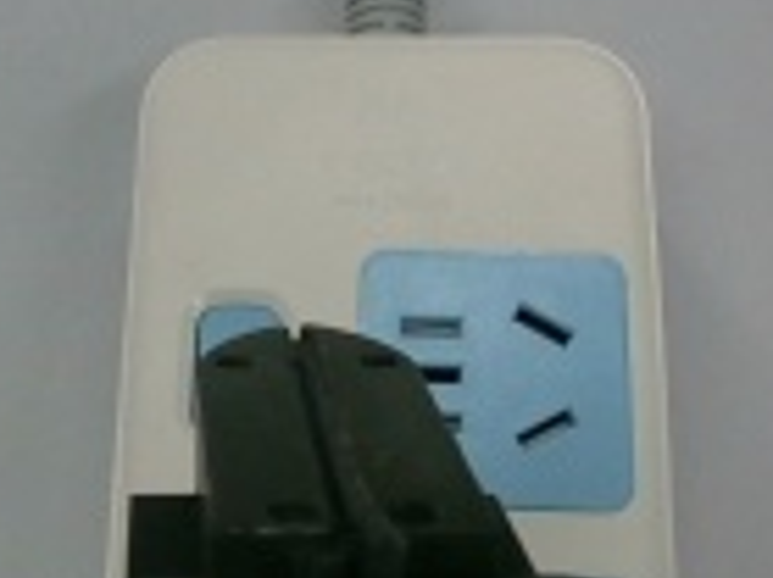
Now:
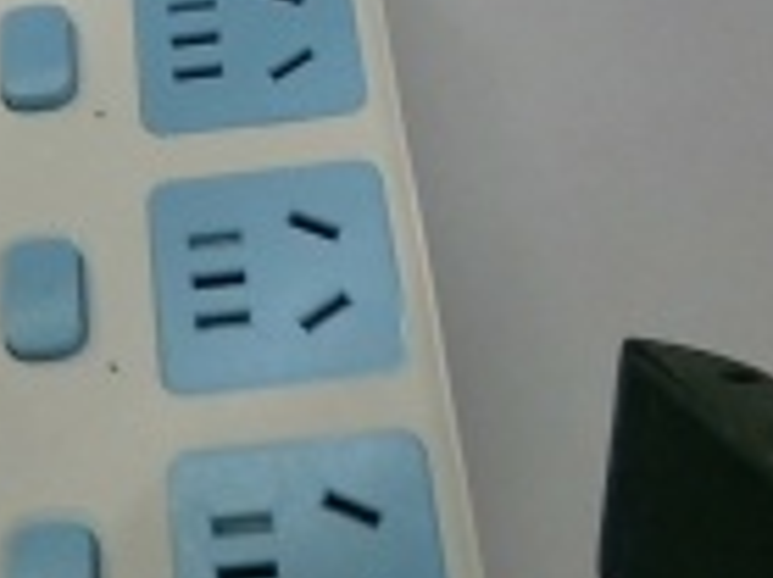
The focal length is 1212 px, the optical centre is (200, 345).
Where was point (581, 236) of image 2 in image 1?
out of view
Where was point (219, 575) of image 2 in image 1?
out of view
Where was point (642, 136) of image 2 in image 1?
out of view
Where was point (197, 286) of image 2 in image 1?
out of view
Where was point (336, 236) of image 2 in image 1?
out of view
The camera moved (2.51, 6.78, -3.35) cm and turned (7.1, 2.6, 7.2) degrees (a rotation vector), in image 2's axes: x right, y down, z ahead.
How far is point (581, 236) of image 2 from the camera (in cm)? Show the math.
In image 1: out of view, so can't triangulate
Depth ≈ 20.6 cm
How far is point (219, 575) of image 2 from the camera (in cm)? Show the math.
In image 1: out of view, so can't triangulate
Depth ≈ 15.6 cm
